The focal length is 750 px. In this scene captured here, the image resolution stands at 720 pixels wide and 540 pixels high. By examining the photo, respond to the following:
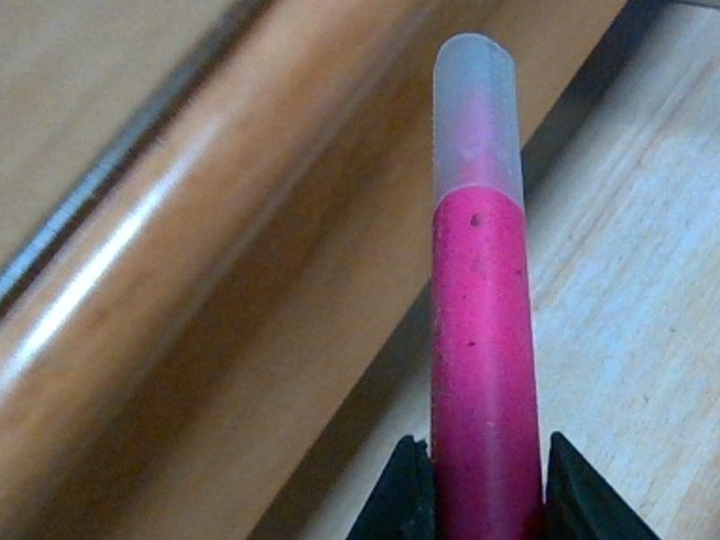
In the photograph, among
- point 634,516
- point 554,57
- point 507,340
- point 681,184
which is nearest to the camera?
point 634,516

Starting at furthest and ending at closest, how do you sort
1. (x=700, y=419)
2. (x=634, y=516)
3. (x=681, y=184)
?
(x=681, y=184) → (x=700, y=419) → (x=634, y=516)

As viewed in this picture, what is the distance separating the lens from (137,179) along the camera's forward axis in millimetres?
104

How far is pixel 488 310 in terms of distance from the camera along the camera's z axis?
0.338ft

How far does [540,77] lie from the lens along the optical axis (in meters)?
0.188

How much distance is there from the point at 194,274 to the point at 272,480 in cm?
7.2

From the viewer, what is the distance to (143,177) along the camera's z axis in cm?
10.4

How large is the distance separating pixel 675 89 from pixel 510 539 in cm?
28.7

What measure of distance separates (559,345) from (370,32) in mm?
192

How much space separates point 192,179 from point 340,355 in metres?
0.070

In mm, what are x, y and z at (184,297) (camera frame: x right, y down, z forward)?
(-25, 4, 109)

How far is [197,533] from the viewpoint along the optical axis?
0.489ft

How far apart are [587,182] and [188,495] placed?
231mm

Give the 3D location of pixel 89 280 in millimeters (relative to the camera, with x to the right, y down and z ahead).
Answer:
(-35, 1, 100)

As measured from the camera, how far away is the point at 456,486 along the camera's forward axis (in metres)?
0.088

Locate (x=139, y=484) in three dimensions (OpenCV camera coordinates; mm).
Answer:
(-37, 37, 127)

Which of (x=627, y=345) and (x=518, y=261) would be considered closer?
(x=518, y=261)

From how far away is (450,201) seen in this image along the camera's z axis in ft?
0.378

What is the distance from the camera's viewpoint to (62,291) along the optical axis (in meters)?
0.099

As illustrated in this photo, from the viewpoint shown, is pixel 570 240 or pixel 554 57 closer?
pixel 554 57

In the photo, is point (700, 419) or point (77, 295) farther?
point (700, 419)

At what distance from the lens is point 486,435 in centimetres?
9.1

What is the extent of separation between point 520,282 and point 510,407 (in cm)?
2.2
